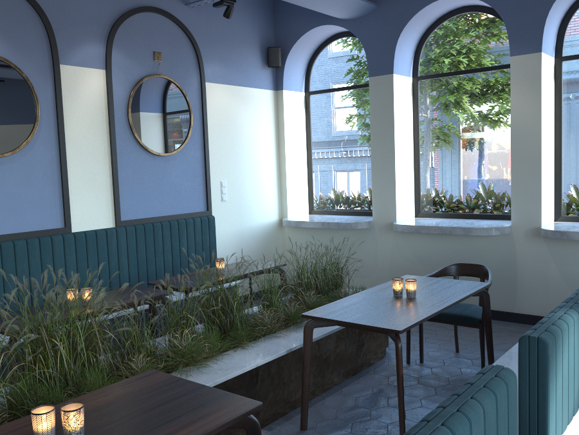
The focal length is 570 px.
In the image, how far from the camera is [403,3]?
6310 mm

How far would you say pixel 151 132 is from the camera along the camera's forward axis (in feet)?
19.5

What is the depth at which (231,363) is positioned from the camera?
356 cm

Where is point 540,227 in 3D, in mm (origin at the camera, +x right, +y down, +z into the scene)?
(2428, 99, 5520)

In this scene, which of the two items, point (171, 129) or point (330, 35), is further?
point (330, 35)

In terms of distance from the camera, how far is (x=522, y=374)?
2399mm

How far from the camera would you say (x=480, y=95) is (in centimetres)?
637

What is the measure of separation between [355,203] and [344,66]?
1.79 meters

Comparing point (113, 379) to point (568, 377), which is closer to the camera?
point (568, 377)

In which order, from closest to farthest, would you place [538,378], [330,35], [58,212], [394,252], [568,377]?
[538,378] → [568,377] → [58,212] → [394,252] → [330,35]

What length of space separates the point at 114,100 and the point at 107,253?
151 centimetres

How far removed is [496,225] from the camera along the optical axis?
5863 mm

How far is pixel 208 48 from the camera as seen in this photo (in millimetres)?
6561

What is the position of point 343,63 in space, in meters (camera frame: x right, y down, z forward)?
(0.70, -2.01, 7.44)

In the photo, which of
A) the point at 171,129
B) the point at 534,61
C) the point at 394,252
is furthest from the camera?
the point at 394,252

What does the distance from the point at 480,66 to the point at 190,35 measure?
3235 millimetres

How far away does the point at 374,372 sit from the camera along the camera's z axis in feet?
15.2

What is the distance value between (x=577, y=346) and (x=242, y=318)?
2.18 m

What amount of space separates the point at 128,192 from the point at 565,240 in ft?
14.2

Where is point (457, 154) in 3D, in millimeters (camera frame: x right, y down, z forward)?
(1945, -730, 6599)

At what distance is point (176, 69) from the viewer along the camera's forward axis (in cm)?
620

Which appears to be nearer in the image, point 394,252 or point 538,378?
point 538,378

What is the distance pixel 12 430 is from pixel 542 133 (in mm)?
5158
